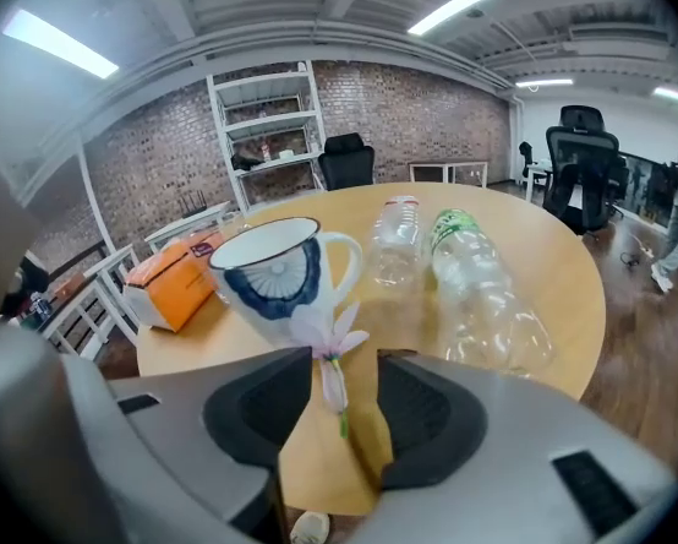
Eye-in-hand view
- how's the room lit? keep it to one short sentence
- it's lit by bright white strip lights on the ceiling.
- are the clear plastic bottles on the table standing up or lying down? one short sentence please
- they're both lying on their sides.
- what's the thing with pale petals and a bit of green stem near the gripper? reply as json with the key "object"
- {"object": "flower"}
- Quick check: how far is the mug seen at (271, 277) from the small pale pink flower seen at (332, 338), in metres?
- 0.07 m.
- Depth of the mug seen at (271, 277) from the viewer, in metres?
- 0.09 m.
